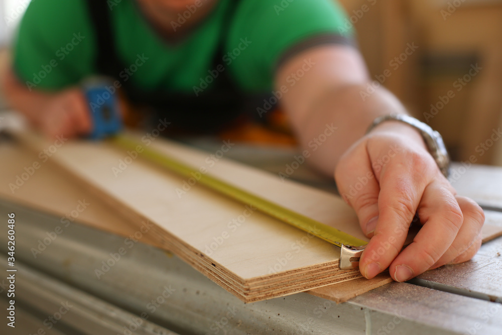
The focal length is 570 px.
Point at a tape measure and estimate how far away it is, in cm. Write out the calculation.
Pixel: (219, 186)
Edge pixels: (87, 95), (360, 254)
Apparent size = √((360 - 87)² + (254 - 95)²) = 316 px
Real size ≈ 33.1 cm
Depth = focal length × real size / apparent size = 570 × 33.1 / 316 = 59.7 cm
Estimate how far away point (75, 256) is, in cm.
58.7
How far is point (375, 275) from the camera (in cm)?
45.7
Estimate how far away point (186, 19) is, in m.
0.90
